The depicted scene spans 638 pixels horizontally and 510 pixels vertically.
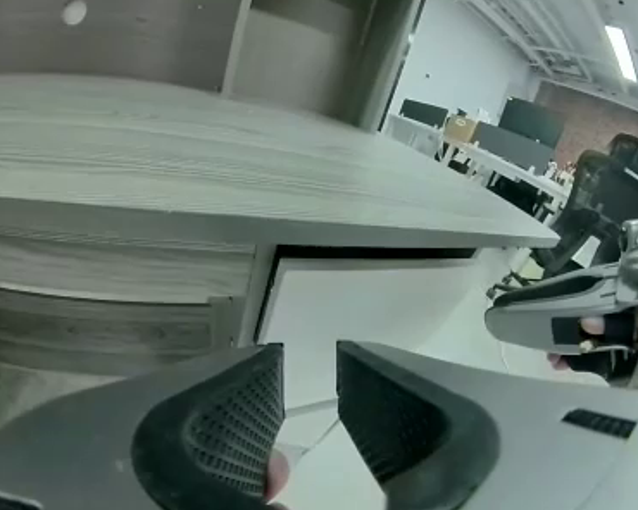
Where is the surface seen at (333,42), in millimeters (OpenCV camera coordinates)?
(30, -403, 400)

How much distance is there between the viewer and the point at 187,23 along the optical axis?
0.302 m

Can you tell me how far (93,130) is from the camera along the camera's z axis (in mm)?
104

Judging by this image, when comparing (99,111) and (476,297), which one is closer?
(99,111)

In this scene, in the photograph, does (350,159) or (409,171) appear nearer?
(350,159)

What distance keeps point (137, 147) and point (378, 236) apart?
119 millimetres

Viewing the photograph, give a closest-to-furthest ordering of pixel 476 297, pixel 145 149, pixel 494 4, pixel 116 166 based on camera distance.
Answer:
pixel 116 166
pixel 145 149
pixel 476 297
pixel 494 4

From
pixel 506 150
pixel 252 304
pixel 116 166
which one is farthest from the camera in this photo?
pixel 506 150

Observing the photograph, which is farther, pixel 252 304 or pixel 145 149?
pixel 252 304

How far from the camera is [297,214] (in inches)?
3.66

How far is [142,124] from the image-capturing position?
0.129 m

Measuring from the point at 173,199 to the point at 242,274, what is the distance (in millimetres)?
81

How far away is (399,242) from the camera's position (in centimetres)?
11.5

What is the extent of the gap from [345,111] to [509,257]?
8.055 ft

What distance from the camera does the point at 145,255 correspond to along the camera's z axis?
0.121 metres

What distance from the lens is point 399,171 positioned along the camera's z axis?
20.8 centimetres

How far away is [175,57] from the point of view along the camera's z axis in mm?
331

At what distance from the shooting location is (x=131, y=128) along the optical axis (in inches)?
4.74

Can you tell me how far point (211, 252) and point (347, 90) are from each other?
479 mm

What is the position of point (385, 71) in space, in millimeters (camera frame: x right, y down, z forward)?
(118, -316, 379)

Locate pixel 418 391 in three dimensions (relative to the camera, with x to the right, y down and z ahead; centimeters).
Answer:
(3.0, 4.2, 7.4)

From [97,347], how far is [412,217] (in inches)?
22.23

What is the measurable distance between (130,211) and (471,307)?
1.606 m
